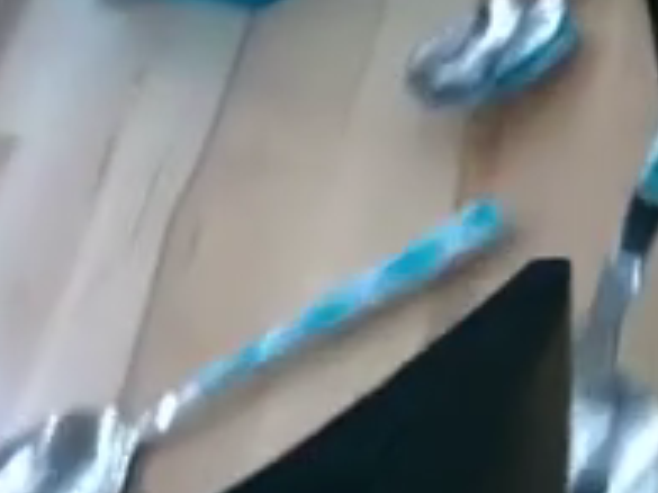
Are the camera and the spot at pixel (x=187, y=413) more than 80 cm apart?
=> No.
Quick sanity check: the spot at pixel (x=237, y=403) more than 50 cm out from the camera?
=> No.
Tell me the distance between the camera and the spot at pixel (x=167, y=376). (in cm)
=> 35.8
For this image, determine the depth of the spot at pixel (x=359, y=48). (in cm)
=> 37.7
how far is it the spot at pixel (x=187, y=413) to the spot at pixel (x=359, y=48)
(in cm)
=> 12.8
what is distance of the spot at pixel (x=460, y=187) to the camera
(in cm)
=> 33.4
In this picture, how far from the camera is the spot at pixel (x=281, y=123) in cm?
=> 38.0
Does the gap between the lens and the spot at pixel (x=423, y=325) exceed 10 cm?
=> Yes.
